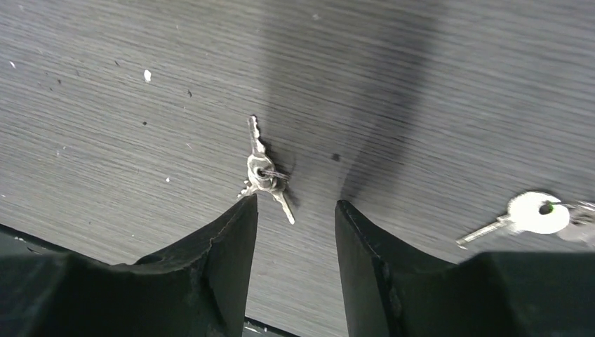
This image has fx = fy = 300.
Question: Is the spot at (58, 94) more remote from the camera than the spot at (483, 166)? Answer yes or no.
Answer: Yes

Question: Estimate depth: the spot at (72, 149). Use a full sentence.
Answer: In this image, the depth of the spot at (72, 149) is roughly 7.2in.

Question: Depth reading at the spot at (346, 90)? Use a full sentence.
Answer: In this image, the depth of the spot at (346, 90) is roughly 4.6in.

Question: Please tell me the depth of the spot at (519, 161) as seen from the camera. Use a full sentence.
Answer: The depth of the spot at (519, 161) is 4.6in.

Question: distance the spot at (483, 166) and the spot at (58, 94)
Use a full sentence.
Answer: The segment joining the spot at (483, 166) and the spot at (58, 94) has a length of 8.2in.

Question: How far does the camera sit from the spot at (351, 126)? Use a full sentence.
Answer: Seen from the camera, the spot at (351, 126) lies at a depth of 5.0in.

